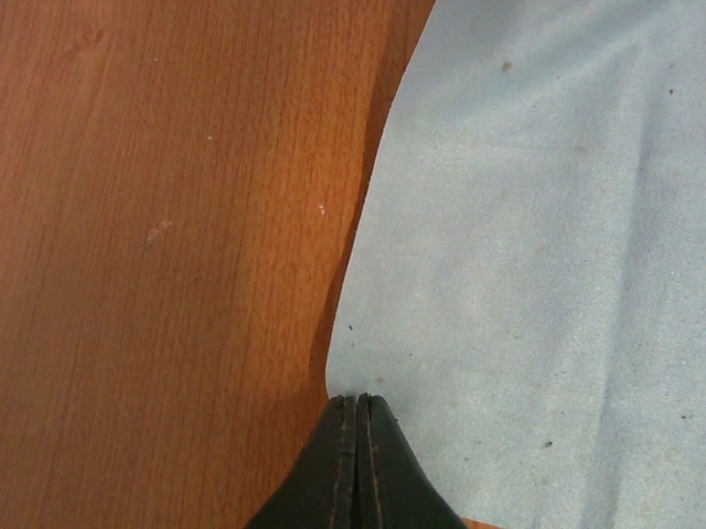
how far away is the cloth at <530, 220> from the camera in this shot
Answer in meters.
0.102 meters
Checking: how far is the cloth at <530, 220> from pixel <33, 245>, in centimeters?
13.6 centimeters
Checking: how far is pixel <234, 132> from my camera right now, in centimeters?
12.0 centimeters
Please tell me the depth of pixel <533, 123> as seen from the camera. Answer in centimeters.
10.6 centimeters
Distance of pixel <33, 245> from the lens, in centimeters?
12.4 centimeters
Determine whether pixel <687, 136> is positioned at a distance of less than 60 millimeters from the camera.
no
